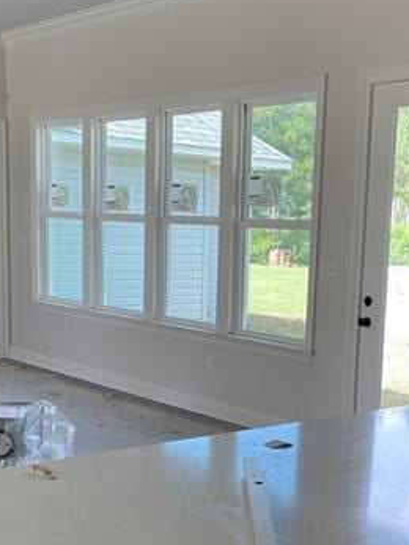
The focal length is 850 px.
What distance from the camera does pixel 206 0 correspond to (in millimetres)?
6552

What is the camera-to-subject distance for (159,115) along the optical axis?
7.02 metres

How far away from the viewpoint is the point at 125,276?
25.0 feet

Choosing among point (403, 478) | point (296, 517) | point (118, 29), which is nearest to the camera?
point (296, 517)

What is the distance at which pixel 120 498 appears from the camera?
1867 millimetres

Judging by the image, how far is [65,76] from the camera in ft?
26.6

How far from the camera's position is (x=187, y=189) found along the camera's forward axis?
6890 mm

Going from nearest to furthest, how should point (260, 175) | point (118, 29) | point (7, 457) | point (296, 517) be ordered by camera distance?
point (296, 517)
point (7, 457)
point (260, 175)
point (118, 29)

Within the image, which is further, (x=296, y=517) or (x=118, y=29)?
(x=118, y=29)

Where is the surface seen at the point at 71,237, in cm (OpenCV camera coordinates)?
(-127, -32, 829)

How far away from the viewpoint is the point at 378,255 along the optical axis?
5.27 metres

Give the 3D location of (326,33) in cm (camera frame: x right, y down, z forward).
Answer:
(78, -150, 564)

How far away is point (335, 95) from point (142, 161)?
7.36 feet

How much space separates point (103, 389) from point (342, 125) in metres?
3.30

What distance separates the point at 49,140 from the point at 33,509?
711cm

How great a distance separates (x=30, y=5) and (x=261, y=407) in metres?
3.93

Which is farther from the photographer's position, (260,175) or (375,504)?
(260,175)

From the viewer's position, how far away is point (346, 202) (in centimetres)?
548

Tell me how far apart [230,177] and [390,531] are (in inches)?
192

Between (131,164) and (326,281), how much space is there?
2547mm

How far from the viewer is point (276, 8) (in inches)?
236

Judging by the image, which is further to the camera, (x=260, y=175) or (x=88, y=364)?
(x=88, y=364)
